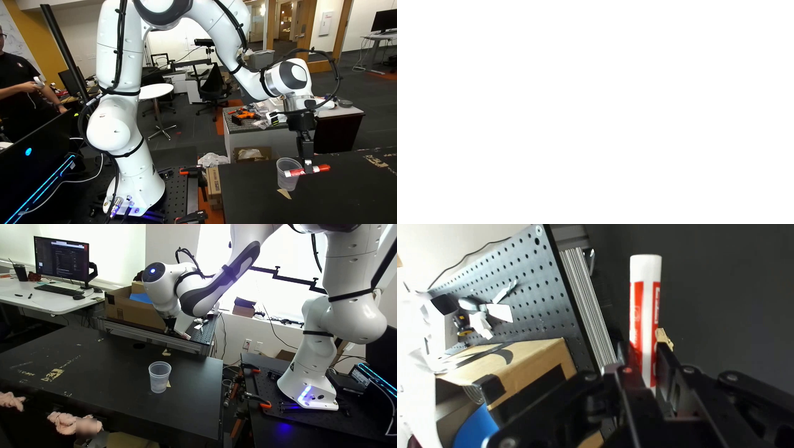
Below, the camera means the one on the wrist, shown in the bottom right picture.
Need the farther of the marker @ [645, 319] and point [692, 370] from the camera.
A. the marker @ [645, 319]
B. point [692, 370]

A

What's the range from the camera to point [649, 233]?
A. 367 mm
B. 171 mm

A

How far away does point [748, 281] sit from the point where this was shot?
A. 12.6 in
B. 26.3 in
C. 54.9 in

A

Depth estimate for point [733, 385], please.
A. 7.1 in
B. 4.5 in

B

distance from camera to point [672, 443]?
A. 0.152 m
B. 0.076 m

B

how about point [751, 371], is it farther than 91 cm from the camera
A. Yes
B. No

B

